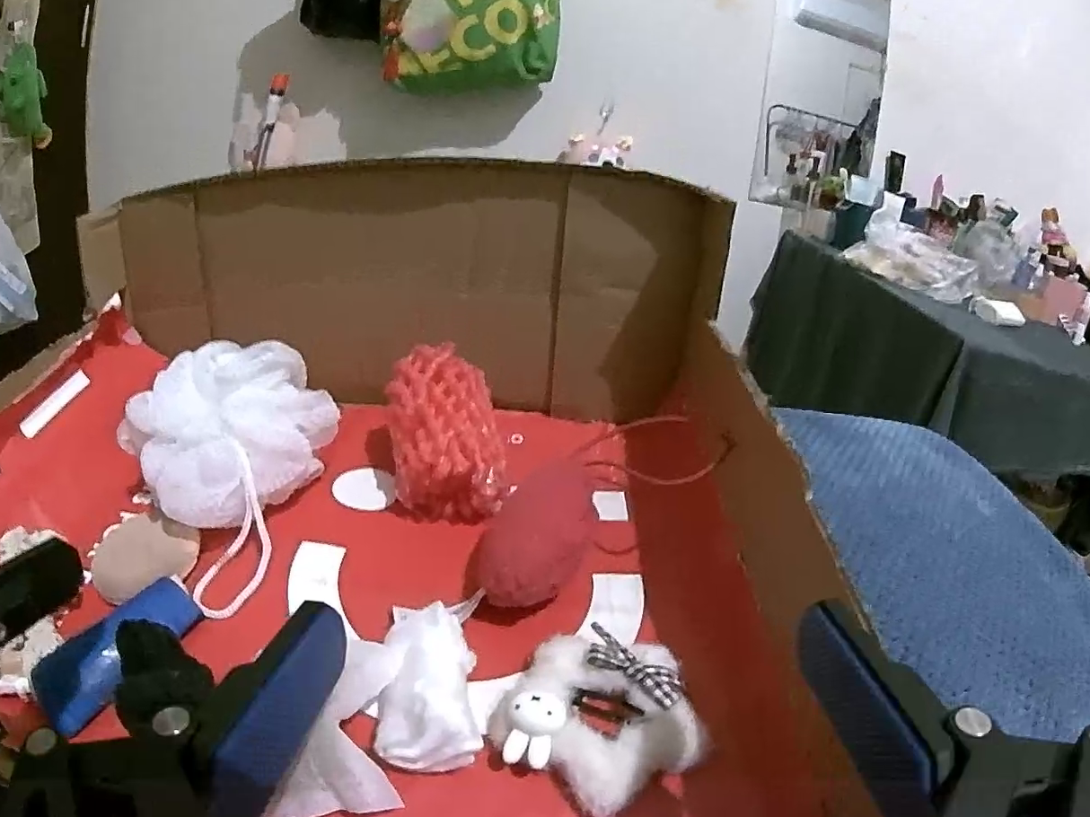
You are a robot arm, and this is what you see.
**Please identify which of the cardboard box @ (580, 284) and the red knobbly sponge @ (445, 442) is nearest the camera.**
Closer: the red knobbly sponge

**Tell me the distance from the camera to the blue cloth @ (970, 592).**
Somewhere near 0.210 m.

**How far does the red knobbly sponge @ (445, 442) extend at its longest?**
Estimated 0.075 m.

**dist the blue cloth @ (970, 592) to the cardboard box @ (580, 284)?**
Roughly 0.250 m in a straight line.

